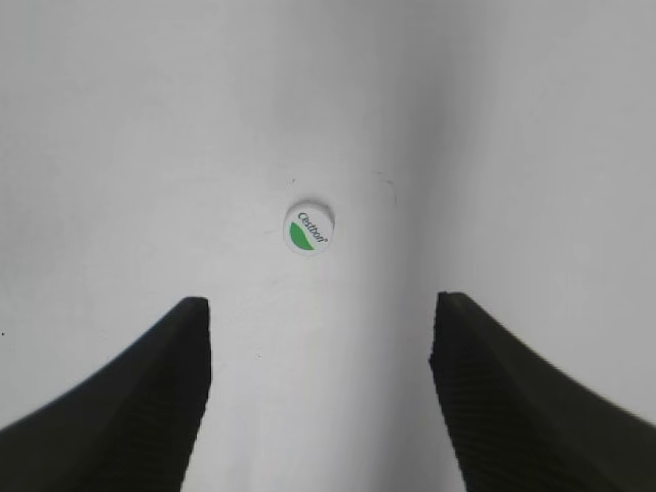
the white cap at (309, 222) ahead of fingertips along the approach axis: 0.168 metres.
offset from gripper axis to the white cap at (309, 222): Left: 0.007 metres / down: 0.045 metres.
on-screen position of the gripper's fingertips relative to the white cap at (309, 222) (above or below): Below.
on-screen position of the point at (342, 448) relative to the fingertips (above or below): Below.
